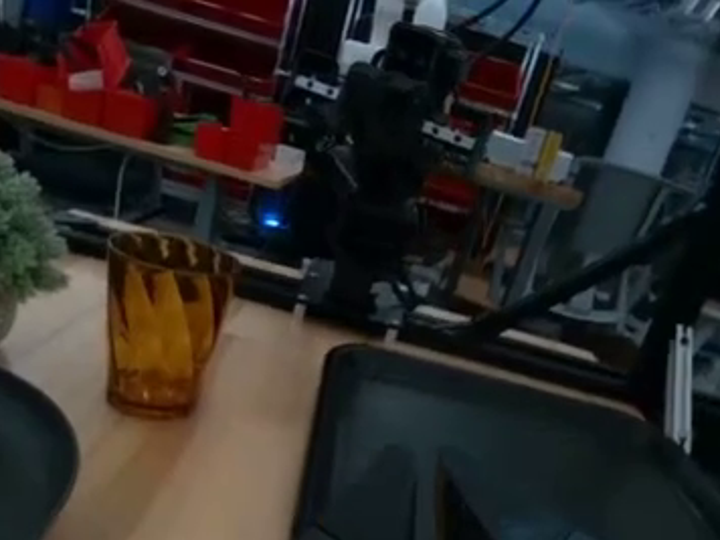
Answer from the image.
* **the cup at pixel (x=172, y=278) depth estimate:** 41.5 cm.
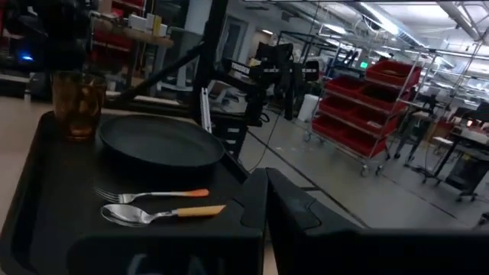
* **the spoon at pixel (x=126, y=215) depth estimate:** 32.3 cm.
